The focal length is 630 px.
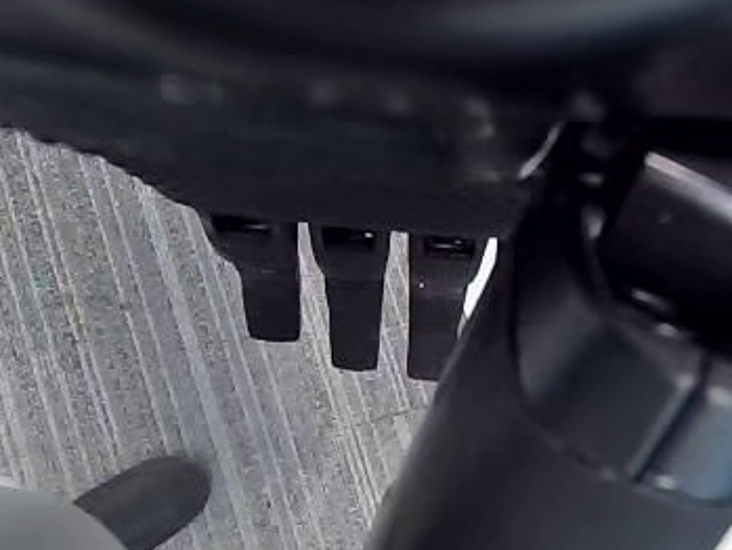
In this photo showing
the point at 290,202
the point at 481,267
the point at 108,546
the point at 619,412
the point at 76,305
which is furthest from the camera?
the point at 76,305

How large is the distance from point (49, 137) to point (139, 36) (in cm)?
2.3

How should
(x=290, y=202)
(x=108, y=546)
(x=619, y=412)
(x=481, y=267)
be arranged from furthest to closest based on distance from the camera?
(x=108, y=546) → (x=481, y=267) → (x=290, y=202) → (x=619, y=412)

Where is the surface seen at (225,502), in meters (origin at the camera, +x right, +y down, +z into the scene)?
(-0.127, 0.206, 0.575)

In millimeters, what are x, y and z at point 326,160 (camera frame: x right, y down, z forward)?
(-4, -10, 64)

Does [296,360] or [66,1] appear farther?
[296,360]

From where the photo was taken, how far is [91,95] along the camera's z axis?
59 millimetres

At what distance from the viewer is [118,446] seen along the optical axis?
0.578m

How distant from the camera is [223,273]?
0.643 meters

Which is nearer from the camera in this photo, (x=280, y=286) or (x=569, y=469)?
(x=569, y=469)

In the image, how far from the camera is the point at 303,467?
59.6 centimetres

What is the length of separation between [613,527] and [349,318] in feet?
0.364

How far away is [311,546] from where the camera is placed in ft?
1.881

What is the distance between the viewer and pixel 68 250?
2.056ft

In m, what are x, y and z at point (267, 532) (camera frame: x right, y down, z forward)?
(-0.091, 0.235, 0.572)

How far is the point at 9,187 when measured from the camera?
0.637 m

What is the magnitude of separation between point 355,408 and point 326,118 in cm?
58.2

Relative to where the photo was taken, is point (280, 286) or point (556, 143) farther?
point (280, 286)

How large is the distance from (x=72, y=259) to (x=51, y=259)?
0.053 feet

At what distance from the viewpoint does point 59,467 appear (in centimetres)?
56.6

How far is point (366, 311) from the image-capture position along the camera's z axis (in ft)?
0.508

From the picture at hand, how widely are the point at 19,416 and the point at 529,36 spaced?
0.622 metres

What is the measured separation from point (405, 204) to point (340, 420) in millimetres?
560
